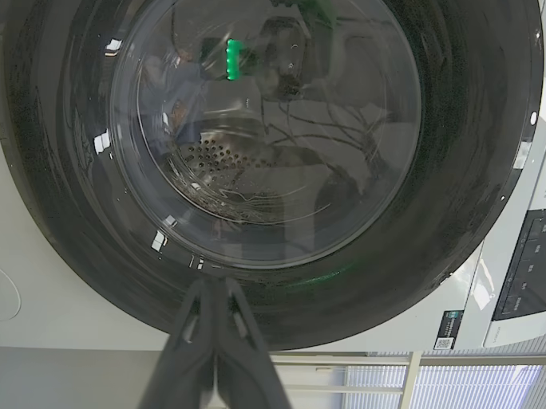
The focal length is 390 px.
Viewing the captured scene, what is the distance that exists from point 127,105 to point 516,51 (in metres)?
0.306

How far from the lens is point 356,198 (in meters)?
0.377

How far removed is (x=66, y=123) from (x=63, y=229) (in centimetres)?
9.8

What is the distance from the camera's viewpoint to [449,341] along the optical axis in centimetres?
47.0

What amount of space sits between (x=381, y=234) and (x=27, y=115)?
333 millimetres

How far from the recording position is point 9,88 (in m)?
0.295

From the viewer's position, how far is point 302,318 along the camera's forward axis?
0.400 metres

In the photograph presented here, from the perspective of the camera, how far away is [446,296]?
0.435m

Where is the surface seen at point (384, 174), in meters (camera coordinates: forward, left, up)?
(0.366, -0.099, 0.027)

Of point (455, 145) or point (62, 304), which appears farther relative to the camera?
point (62, 304)

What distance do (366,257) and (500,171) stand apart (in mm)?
131

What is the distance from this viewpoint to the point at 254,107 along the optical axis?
1.176 ft

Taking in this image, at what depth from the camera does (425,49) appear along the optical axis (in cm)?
31.6

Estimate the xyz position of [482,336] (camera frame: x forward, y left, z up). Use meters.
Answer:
(0.469, -0.242, -0.155)

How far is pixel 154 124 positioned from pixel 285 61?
13.3 cm

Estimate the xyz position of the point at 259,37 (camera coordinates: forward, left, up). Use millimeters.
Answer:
(335, 12, 142)

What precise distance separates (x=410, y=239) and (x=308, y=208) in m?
0.097

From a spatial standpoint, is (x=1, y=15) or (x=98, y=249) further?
(x=98, y=249)

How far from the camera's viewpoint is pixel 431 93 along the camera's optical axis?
1.079 feet

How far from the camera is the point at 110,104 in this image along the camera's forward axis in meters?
0.334

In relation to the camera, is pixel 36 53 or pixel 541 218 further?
pixel 541 218
